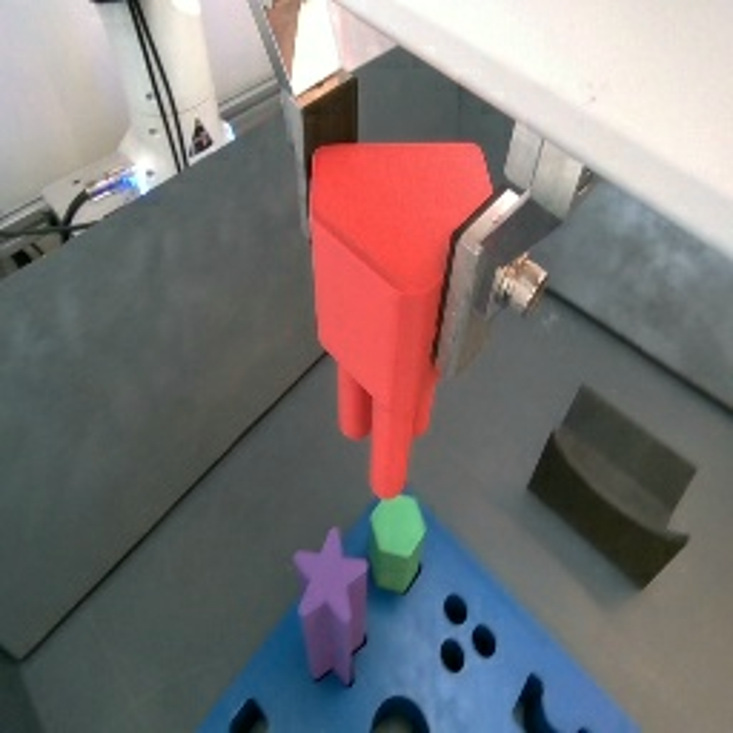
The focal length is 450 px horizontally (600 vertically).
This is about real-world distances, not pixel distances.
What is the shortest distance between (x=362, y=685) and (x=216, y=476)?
22.5 centimetres

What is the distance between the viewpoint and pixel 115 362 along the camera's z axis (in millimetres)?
408

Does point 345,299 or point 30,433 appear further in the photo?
point 30,433

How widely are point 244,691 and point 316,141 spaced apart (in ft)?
0.973

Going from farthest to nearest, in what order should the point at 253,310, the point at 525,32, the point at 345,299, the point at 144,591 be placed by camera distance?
the point at 253,310
the point at 144,591
the point at 345,299
the point at 525,32

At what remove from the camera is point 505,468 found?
0.473 meters

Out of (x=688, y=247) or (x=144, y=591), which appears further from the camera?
(x=688, y=247)

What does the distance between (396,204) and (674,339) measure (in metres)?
0.547

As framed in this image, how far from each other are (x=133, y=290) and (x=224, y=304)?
0.090 m

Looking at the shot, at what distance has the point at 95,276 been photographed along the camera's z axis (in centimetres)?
39.7

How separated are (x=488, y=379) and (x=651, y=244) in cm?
24.4

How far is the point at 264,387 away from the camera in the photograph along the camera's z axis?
1.641ft

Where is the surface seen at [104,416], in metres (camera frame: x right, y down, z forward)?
(-0.228, 0.032, 0.401)

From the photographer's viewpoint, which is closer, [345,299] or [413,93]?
[345,299]

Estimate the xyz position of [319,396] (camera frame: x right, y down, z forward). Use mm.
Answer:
(-45, 23, 518)

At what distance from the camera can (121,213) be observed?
0.411m

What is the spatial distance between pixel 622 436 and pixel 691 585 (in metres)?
0.116

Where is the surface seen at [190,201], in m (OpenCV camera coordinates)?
(-0.170, -0.128, 0.453)

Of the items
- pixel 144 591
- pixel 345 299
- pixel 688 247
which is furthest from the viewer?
pixel 688 247

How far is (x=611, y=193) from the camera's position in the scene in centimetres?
57.5

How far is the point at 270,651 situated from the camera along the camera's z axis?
333 millimetres

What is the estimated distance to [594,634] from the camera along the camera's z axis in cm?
39.0

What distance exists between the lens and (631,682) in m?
0.370
